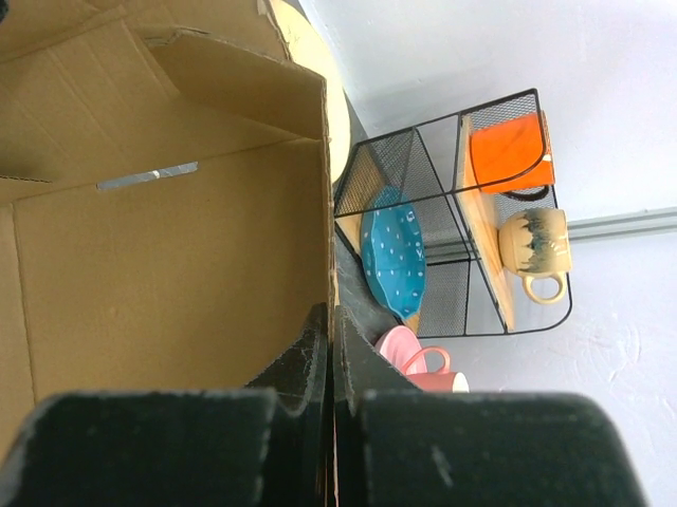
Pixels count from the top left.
Find the distance between the surface at (x=178, y=163) and the camera. Answer in a sentence. Answer: From the viewpoint of this photo, the surface at (x=178, y=163) is 19.3 cm away.
Find the distance between the surface at (x=654, y=310) and the camera. Answer in a sentence. Answer: From the viewpoint of this photo, the surface at (x=654, y=310) is 59.8 cm away.
Find the distance between the surface at (x=308, y=188) and the camera. Answer in a sentence. Answer: From the viewpoint of this photo, the surface at (x=308, y=188) is 17.9 cm away.
Find the distance between the surface at (x=83, y=198) and the camera. Answer in a sentence. Answer: From the viewpoint of this photo, the surface at (x=83, y=198) is 21.0 cm away.
Find the distance between the surface at (x=343, y=148) and the camera. Answer in a sentence. Answer: From the viewpoint of this photo, the surface at (x=343, y=148) is 52.3 cm away.
Find the distance between the surface at (x=52, y=117) and the camera. Answer in a sentence. Answer: From the viewpoint of this photo, the surface at (x=52, y=117) is 16.9 cm away.
